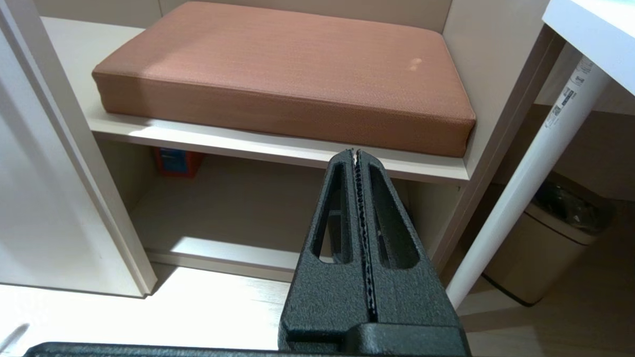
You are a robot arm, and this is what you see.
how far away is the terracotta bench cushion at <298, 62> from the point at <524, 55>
I get 38.5 centimetres.
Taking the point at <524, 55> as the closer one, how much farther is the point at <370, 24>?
The point at <370, 24> is 42.4 centimetres farther back.
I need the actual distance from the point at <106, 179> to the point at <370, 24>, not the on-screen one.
Approximately 70.3 centimetres.
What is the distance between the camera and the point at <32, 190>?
That's 59.8 centimetres.
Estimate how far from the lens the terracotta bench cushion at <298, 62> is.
Its depth is about 67.0 centimetres.
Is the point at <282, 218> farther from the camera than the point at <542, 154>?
Yes
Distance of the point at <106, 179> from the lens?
Approximately 62.3 centimetres.
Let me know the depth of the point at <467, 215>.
Estimated at 64.3 centimetres.
